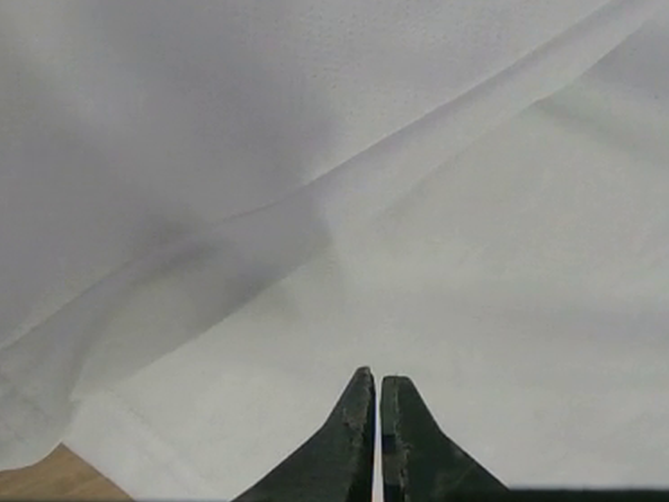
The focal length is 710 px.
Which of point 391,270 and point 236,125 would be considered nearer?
point 236,125

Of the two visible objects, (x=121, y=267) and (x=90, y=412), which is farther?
(x=90, y=412)

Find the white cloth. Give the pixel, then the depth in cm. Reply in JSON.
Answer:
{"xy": [576, 276], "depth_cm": 19.4}

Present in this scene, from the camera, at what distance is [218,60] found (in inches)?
5.69

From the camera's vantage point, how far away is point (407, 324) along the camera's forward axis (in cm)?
19.3

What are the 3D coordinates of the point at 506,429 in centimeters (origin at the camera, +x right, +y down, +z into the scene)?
(5.7, 5.9, 22.6)

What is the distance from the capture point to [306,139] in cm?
15.8

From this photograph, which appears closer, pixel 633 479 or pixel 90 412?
pixel 90 412

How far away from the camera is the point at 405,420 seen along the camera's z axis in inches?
4.38

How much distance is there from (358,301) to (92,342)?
66 mm

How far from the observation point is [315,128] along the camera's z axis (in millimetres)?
157

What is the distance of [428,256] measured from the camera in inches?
7.13

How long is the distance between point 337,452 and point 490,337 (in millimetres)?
114

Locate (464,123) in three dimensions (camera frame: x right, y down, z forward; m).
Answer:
(0.030, -0.029, 0.161)

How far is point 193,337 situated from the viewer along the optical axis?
18.0 centimetres

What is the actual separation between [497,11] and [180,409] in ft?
0.418

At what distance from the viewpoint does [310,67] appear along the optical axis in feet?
0.488
